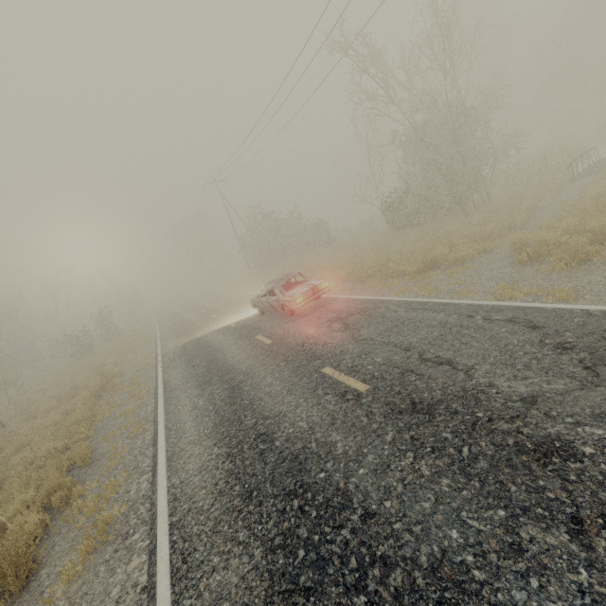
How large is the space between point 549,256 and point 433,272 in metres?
3.08

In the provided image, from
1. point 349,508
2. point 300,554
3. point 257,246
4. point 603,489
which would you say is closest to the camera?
point 603,489

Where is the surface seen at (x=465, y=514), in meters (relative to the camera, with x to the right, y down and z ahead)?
(1.50, 1.95, 2.79)

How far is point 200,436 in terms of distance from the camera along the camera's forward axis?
6.15m

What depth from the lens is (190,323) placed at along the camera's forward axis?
67.5 ft

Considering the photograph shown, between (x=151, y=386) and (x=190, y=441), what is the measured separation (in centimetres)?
628

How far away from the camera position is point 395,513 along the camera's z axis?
3062mm

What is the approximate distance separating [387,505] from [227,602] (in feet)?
6.04

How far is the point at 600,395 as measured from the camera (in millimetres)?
3373

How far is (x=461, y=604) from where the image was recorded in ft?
7.36

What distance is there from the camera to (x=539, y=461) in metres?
2.96

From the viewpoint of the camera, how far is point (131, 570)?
401cm

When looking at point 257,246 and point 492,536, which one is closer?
point 492,536

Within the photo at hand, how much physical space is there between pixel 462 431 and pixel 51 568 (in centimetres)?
643

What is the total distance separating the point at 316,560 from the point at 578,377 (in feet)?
12.2

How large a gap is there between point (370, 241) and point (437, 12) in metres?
12.6

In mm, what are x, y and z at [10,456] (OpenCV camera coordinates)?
(-10085, 5312, 10461)

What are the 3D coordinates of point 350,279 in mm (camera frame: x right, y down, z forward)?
(2228, -1081, 14117)

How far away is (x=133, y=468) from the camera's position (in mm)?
6465

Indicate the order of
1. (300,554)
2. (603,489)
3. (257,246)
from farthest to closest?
(257,246), (300,554), (603,489)

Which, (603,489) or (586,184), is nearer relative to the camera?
(603,489)

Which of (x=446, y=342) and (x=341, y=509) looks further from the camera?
(x=446, y=342)
